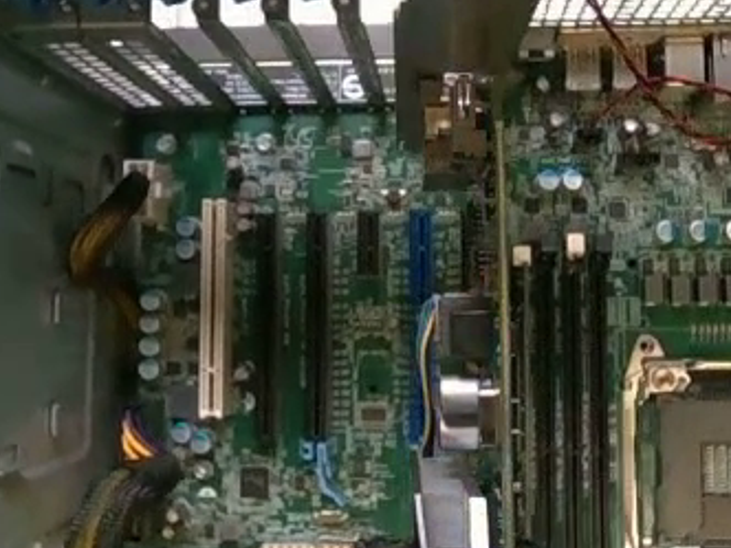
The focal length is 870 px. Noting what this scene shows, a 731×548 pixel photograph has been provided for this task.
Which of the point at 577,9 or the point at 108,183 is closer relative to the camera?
the point at 577,9

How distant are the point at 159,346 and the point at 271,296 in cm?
5.1

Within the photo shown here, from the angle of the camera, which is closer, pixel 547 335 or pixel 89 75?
pixel 89 75

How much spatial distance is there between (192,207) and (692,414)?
0.22m

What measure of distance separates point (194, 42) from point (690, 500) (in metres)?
0.25

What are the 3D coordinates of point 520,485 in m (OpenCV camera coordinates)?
(0.060, 0.082, 0.337)

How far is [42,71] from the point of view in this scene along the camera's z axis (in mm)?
291

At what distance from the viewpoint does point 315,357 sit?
0.35 meters

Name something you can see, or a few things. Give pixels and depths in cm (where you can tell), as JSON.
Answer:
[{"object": "processor socket", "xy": [723, 465], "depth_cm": 33.2}, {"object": "motherboard", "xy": [322, 212], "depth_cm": 35.5}, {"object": "gpu", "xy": [461, 410]}, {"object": "thin red wire", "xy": [677, 93]}]

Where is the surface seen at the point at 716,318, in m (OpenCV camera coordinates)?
(0.138, 0.017, 0.336)

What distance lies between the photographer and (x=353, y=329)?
0.35 metres

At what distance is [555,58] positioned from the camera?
0.34m

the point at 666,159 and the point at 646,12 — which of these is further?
the point at 666,159

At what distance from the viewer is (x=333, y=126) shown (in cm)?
35.7

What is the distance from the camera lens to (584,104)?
0.34 meters

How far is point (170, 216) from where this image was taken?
360mm

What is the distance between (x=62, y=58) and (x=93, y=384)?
4.86 inches

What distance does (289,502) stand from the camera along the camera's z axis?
349 millimetres
